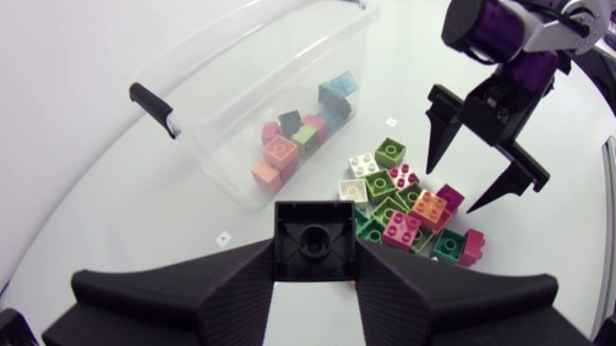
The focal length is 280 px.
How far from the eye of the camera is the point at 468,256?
0.811 ft

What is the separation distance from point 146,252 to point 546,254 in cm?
53.9

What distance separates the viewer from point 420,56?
1.693 ft

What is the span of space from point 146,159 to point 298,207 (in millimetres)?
439

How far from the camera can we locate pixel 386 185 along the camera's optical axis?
331 mm

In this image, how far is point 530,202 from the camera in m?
0.295

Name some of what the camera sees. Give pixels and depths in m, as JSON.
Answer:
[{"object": "black brick", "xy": [316, 236], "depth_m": 0.102}]

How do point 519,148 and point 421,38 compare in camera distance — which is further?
point 421,38

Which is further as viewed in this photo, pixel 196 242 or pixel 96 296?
pixel 196 242

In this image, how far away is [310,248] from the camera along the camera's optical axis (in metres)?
0.104

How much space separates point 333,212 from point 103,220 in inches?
17.58

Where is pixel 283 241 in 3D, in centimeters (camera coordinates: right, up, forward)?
(-1.0, -2.6, 10.5)

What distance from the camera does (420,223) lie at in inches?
10.92

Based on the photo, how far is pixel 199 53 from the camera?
12.82 inches

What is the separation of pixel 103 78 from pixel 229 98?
0.297 m

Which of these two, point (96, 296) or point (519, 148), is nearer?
point (96, 296)

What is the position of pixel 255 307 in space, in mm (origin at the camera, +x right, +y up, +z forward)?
(-16, -41, 76)

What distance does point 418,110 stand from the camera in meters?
0.419
